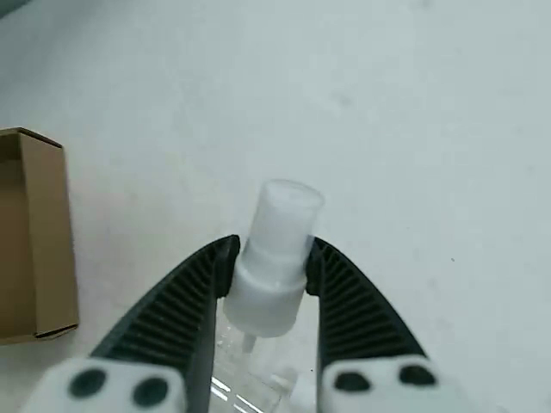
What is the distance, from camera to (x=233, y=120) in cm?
32.6

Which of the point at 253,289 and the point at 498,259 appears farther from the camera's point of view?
the point at 498,259

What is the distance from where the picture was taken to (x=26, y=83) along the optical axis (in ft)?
1.13

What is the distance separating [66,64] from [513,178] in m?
0.39

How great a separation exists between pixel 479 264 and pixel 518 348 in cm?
6.7

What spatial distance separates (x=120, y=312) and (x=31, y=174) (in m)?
0.12

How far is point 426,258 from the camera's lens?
11.87 inches

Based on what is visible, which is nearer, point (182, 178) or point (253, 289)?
point (253, 289)

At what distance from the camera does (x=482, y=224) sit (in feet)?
0.99

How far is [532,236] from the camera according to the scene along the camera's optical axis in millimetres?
297

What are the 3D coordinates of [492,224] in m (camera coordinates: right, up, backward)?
(0.162, -0.014, -0.301)

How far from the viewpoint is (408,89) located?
319 millimetres

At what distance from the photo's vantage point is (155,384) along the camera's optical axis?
0.07 m

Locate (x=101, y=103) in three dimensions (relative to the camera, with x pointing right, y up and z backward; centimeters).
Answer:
(-15.6, 8.9, -33.6)

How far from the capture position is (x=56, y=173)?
31.9 cm

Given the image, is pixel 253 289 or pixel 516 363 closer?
pixel 253 289

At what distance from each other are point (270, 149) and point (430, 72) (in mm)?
146
